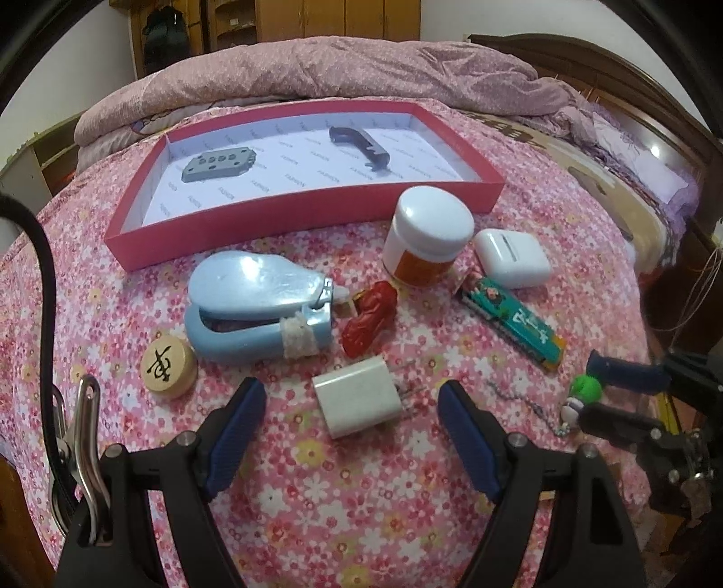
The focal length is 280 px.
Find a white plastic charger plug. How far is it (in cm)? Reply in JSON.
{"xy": [357, 403], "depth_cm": 9.6}
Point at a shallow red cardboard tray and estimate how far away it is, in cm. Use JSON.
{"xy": [316, 213], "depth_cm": 15.4}
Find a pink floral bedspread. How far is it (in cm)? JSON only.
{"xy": [362, 520], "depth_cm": 8.9}
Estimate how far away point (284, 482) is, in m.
0.10
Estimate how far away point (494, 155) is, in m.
0.24
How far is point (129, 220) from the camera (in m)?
0.15
